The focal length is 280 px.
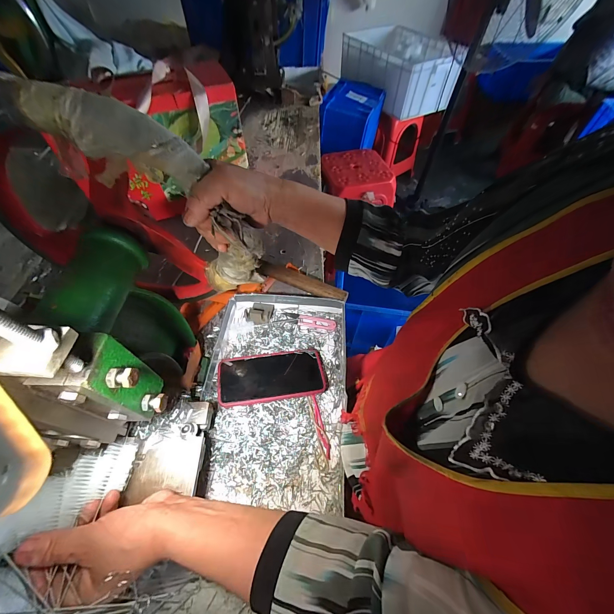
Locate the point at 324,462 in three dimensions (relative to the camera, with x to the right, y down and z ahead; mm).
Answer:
(25, 216, 387)

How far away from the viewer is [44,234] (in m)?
0.330

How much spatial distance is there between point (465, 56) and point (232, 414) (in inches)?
63.91

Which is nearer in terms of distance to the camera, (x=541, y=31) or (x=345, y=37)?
(x=541, y=31)

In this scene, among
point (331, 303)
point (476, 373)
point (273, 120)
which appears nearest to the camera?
point (476, 373)

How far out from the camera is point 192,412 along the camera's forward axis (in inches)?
14.03

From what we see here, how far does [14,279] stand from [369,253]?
28.74 inches

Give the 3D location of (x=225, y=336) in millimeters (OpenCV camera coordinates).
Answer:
(-145, 53, 496)

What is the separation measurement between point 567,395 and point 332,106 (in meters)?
1.465

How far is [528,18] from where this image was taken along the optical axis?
96.1 centimetres

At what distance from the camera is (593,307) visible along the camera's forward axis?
6.13 inches

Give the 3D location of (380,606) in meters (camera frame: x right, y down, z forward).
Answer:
(0.053, 0.216, 0.201)

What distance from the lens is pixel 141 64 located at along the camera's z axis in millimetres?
1040

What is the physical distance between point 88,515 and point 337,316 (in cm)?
41.2

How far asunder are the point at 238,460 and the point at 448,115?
179.9 centimetres

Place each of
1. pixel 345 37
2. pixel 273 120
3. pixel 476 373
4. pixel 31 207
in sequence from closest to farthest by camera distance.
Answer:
pixel 476 373 < pixel 31 207 < pixel 273 120 < pixel 345 37

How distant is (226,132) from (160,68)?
0.159 meters

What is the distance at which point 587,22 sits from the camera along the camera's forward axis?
1.557 m

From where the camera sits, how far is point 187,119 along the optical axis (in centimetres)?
54.0

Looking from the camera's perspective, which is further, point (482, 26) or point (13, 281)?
point (482, 26)

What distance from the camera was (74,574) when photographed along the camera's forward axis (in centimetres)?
23.8

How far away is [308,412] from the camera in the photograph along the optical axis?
42.3cm
